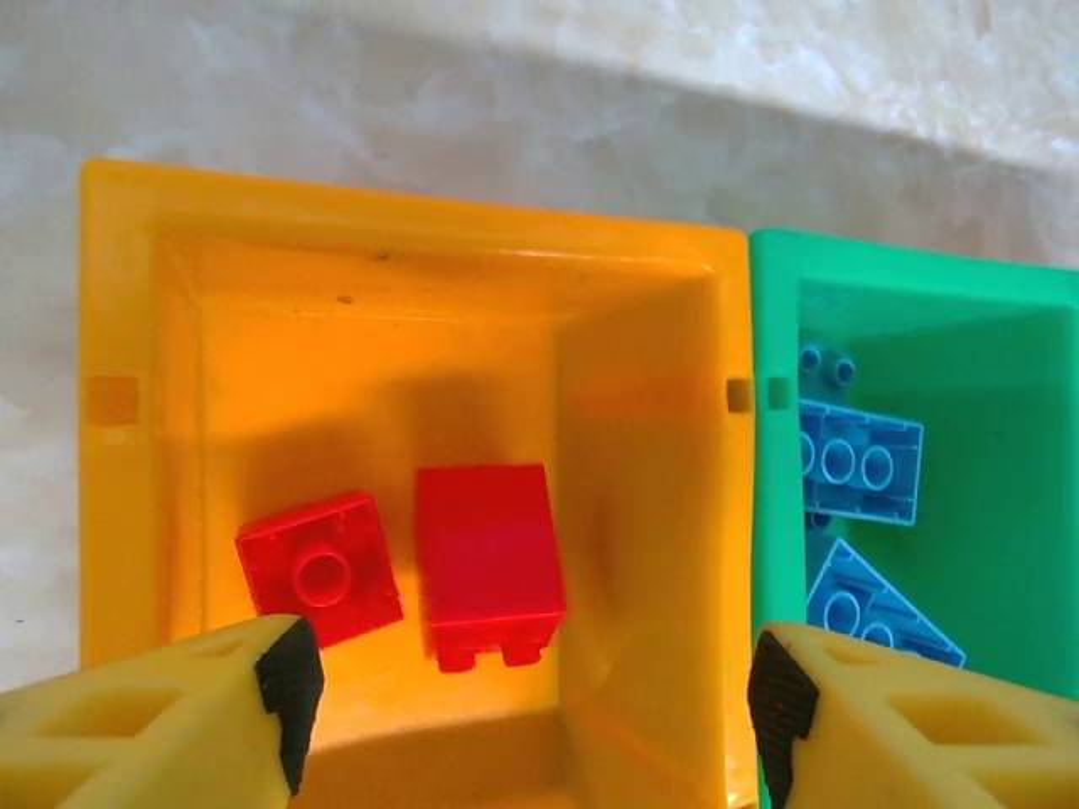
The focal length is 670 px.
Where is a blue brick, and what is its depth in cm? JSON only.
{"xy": [860, 455], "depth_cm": 19.7}
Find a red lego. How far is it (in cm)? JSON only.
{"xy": [493, 594], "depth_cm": 14.8}
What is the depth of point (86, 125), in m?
0.16
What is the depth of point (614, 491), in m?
0.17
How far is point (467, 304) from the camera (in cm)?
16.7
